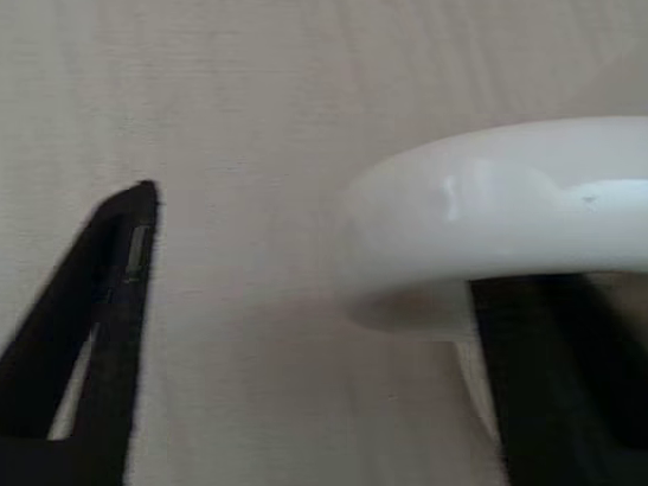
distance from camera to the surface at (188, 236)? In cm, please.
15.2 centimeters
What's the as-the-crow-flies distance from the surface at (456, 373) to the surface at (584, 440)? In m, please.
0.072 meters
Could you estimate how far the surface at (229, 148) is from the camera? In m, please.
0.160 meters
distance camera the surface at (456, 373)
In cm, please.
15.9 centimeters
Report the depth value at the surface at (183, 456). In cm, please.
13.9 centimeters
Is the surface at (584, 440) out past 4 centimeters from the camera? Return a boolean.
true
